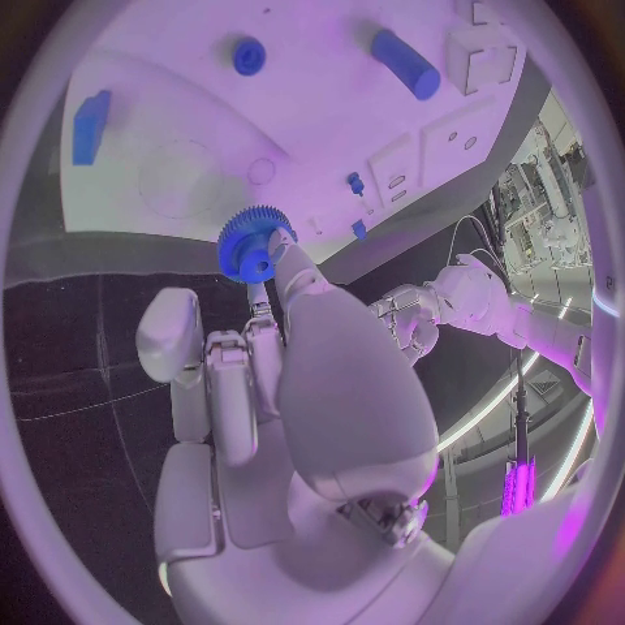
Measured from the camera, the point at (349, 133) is 11.1 cm away.
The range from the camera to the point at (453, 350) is 82.3 cm.
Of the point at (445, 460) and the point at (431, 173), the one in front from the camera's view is the point at (431, 173).
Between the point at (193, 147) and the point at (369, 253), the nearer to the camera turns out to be the point at (193, 147).
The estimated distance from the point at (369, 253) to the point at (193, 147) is 44.4 cm.
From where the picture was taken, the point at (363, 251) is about 42.1 cm away.
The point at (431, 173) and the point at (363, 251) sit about 24.5 cm from each other.
